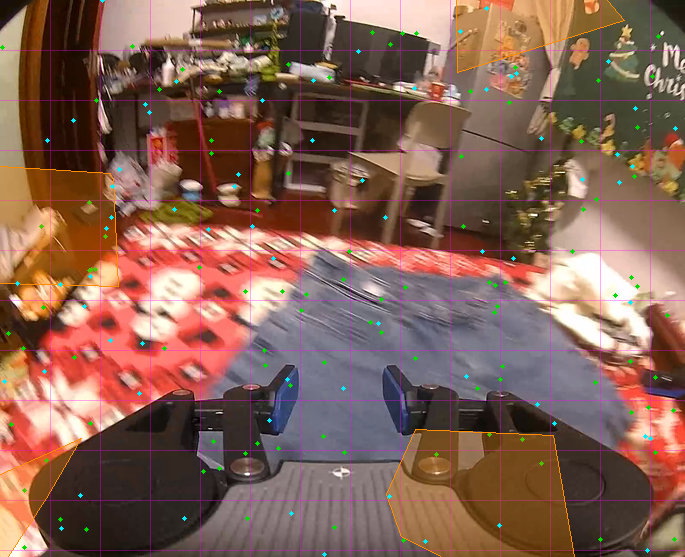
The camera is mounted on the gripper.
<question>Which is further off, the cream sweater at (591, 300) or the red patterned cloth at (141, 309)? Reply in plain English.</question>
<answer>The cream sweater, I'd say.</answer>
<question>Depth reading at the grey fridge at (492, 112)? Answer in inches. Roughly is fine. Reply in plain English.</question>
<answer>It's roughly 55 inches from the lens.</answer>
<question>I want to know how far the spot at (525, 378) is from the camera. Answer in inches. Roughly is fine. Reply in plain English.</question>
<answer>The camera is 12 inches from the spot at (525, 378).</answer>
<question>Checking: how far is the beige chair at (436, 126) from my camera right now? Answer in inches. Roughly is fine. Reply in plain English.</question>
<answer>I'd estimate 44 inches.</answer>
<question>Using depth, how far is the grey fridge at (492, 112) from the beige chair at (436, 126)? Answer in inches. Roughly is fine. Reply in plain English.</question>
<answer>Just about 24 inches.</answer>
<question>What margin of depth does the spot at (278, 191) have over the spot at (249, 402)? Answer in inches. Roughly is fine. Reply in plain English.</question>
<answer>Just about 69 inches.</answer>
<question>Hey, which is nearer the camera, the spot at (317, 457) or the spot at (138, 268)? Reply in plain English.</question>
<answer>That would be the spot at (317, 457).</answer>
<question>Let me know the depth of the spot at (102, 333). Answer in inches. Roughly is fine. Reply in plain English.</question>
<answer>That's 11 inches.</answer>
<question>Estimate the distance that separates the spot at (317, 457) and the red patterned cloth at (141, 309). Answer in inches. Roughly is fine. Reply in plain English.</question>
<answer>~10 inches</answer>
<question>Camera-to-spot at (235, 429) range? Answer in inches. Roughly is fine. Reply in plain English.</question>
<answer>3 inches, roughly.</answer>
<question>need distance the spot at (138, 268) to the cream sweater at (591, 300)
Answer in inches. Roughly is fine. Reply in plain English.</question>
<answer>That's roughly 27 inches.</answer>
